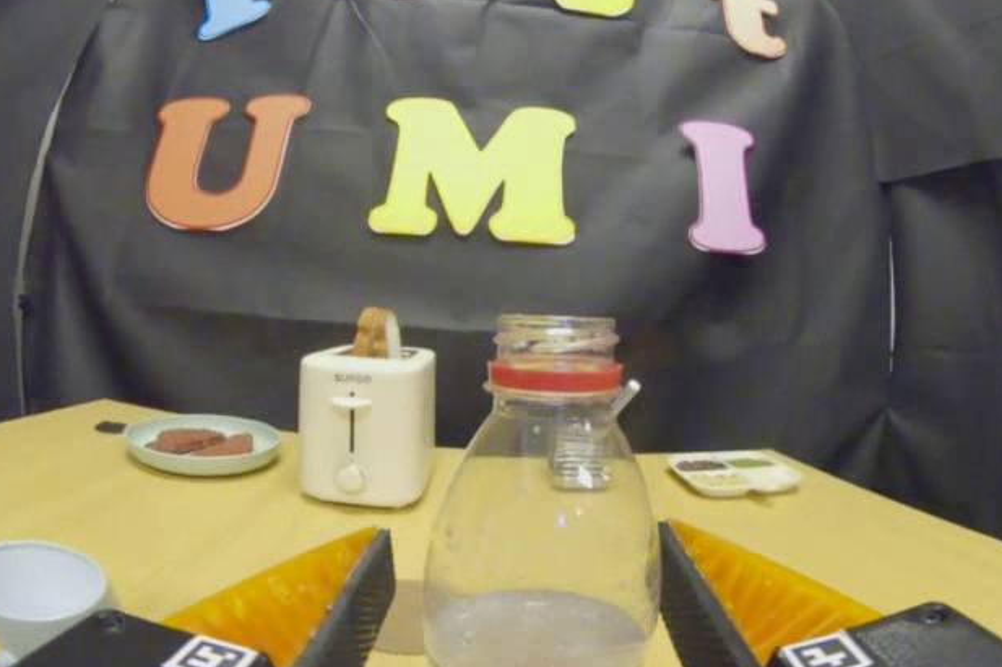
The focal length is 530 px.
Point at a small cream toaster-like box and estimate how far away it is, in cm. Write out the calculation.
Location: (367, 393)
Edges: (297, 423), (434, 428)
Size in pixels = √((434 − 297)² + (428 − 423)²) = 137 px
Actual size ≈ 12.2 cm
Distance = focal length × actual size / size in pixels = 530 × 12.2 / 137 = 47.2 cm
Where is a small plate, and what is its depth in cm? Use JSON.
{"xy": [202, 466], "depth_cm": 43.0}
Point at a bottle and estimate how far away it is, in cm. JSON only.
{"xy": [541, 576], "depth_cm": 9.9}
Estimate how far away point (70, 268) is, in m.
0.734
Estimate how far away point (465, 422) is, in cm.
81.9
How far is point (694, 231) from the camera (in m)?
0.905
